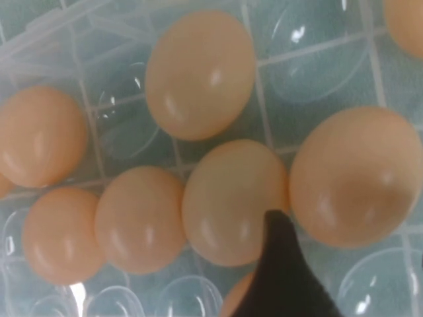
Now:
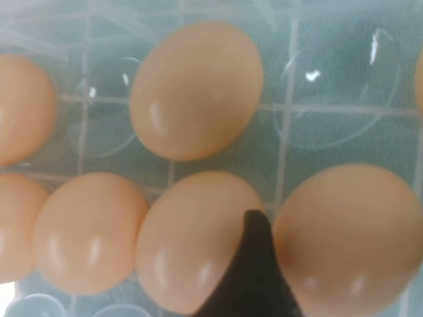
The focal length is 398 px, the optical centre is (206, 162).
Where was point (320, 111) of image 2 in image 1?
[312, 64]
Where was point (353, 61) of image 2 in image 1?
[330, 11]
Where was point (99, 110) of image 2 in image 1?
[121, 116]
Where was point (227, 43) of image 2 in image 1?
[213, 27]
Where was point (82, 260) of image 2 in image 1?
[141, 241]
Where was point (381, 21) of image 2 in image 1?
out of view
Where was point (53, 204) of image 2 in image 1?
[105, 202]
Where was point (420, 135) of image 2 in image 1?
[405, 60]
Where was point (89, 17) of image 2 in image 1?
[92, 37]
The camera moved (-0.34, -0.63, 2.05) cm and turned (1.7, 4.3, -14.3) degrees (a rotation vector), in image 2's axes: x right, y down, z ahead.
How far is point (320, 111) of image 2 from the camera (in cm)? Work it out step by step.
Match in image 1: (312, 64)
Lens distortion: small
With the camera's turn undone = (312, 64) rotated by (-1.7, -4.3, 14.3) degrees = (299, 103)
Disparity in x = 299 - 320 = -21 px
Pixels from centre = 299 - 206 = 93 px
Depth = (focal length · move right - pixels from centre · move ahead) / disparity = (398 · (-0.34) - 93 · 2.05) / (-21) = (-135.32 - 190.65) / (-21) = -325.97 / (-21) = 15.5 cm
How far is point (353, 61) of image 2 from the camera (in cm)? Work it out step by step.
Match in image 1: (330, 11)
Lens distortion: small
With the camera's turn undone = (330, 11) rotated by (-1.7, -4.3, 14.3) degrees = (328, 58)
Disparity in x = 328 - 353 = -25 px
Pixels from centre = 328 - 206 = 122 px
Depth = (focal length · move right - pixels from centre · move ahead) / disparity = (398 · (-0.34) - 122 · 2.05) / (-25) = (-135.32 - 250.1) / (-25) = -385.42 / (-25) = 15.4 cm
